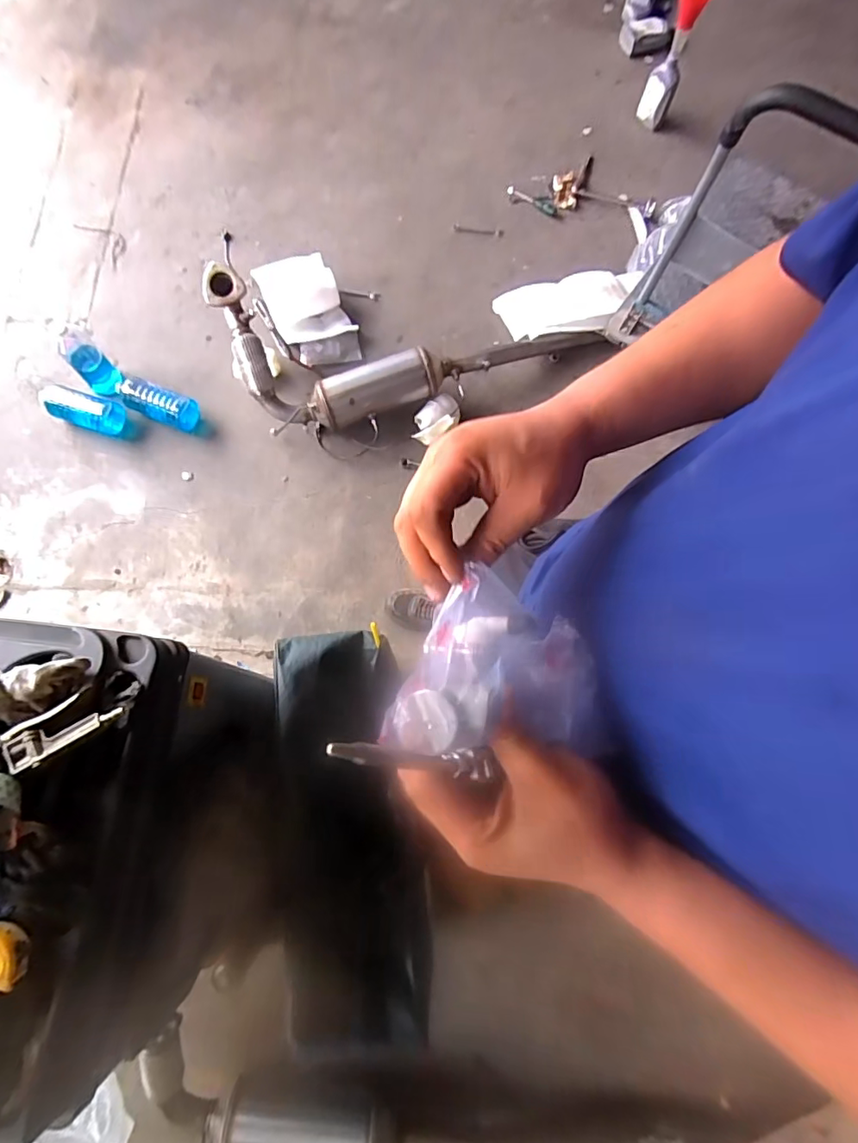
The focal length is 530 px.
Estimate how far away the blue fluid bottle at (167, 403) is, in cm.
154.0
